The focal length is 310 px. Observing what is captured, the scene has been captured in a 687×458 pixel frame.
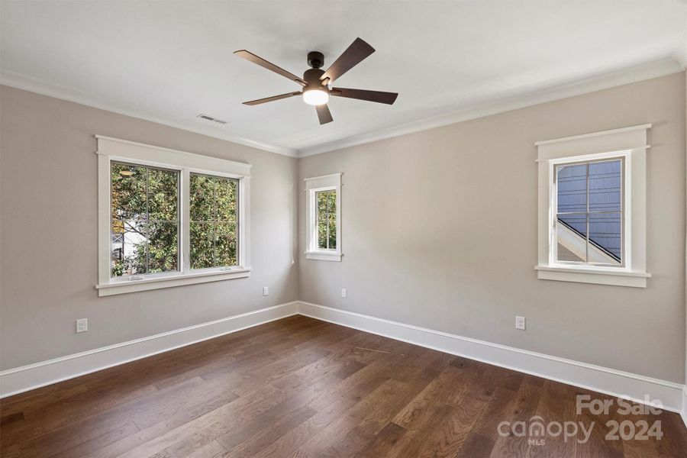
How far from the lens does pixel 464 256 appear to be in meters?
3.34

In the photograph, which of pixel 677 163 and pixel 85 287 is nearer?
pixel 677 163

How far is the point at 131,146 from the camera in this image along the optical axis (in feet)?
10.5

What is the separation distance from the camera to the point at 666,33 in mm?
2039

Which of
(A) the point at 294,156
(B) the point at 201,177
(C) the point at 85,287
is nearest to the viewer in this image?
(C) the point at 85,287

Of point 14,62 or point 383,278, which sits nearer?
point 14,62

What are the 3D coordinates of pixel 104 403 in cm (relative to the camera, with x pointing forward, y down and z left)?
(243, 137, 188)

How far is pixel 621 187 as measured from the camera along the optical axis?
8.54 feet

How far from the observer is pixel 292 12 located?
5.99 feet

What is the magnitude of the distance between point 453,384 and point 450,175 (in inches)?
83.0

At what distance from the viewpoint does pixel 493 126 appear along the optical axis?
3.15 meters

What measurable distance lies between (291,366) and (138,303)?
1769 millimetres

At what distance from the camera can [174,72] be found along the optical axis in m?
2.53

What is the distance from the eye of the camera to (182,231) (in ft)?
12.0

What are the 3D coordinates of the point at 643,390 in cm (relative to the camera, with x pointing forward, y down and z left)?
(242, 127, -235)

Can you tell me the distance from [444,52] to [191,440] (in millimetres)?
3182

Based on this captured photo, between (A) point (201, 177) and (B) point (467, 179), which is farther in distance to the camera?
(A) point (201, 177)

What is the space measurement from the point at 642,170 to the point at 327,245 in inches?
140

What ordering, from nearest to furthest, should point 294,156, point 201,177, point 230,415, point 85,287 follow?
point 230,415, point 85,287, point 201,177, point 294,156

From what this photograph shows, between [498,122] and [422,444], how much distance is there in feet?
9.56

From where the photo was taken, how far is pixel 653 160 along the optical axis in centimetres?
241

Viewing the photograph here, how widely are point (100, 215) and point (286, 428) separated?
2.64 metres

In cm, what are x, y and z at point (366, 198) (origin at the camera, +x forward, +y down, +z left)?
(419, -41, -31)
